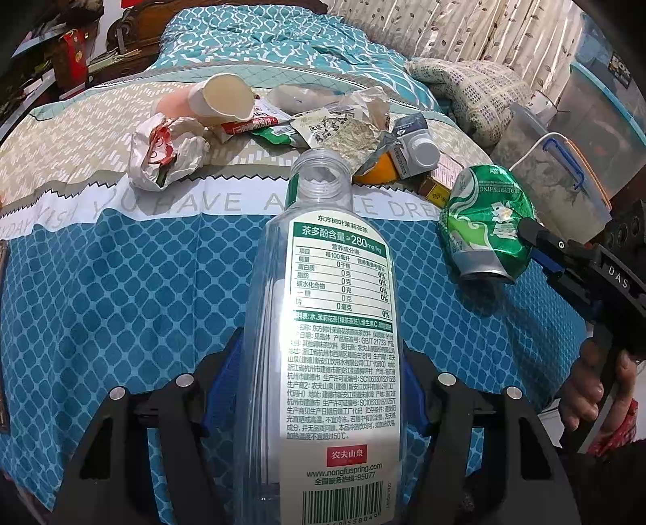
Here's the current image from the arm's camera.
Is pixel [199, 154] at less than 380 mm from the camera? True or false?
true

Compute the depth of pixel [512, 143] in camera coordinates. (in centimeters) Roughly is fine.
Close to 48 cm.

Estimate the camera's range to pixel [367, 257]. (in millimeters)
It's 94 mm away.

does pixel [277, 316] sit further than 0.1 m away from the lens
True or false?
false

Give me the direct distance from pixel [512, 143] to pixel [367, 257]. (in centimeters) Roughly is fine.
77 cm

